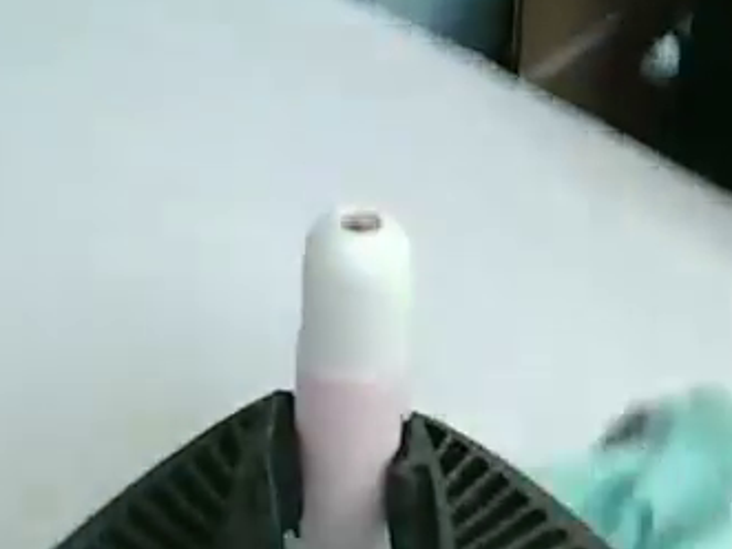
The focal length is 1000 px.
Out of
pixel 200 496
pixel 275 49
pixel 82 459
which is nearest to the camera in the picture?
pixel 200 496

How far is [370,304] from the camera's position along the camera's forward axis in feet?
0.408

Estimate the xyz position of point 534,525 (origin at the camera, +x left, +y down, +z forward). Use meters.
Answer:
(-0.019, 0.028, 0.111)

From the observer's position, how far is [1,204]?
468 millimetres

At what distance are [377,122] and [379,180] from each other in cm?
4.4

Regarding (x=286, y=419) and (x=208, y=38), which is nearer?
(x=286, y=419)

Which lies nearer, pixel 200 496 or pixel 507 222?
pixel 200 496

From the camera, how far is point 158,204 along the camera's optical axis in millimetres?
475

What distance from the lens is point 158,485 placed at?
4.46 inches

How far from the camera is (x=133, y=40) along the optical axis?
55.6cm

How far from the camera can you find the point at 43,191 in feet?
1.561

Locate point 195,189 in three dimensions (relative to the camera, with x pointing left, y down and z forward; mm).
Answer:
(82, -41, 483)

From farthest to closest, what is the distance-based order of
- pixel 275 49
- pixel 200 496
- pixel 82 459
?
pixel 275 49 → pixel 82 459 → pixel 200 496

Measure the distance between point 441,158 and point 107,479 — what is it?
0.230m

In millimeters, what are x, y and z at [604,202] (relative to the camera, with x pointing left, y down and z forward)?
(-117, -35, 491)

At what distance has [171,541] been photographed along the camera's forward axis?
104 mm

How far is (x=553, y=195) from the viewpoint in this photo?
49.2 centimetres

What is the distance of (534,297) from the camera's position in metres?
0.451

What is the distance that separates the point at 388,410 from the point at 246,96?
1.380 ft

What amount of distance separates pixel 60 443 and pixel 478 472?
0.982ft

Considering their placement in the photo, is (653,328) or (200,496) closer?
(200,496)

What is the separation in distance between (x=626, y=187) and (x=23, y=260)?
0.289 m

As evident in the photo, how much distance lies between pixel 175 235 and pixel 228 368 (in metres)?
0.080
